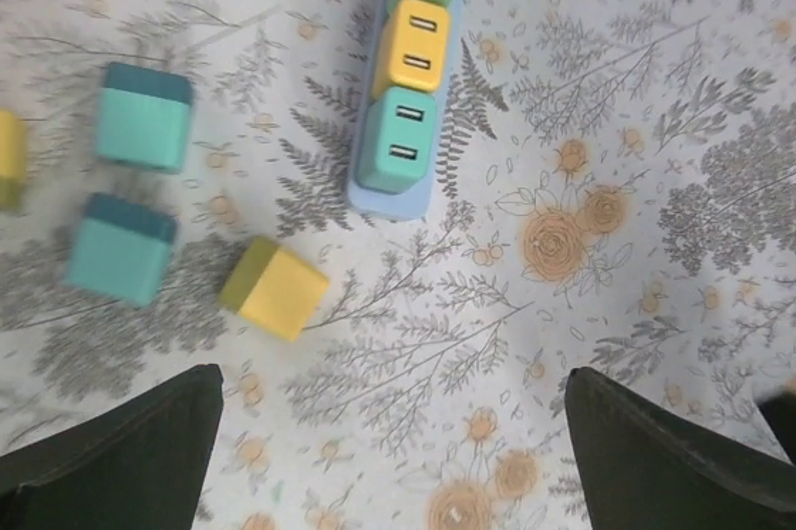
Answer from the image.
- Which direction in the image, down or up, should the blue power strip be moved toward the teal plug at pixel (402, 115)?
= up
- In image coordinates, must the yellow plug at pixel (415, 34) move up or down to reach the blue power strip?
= down
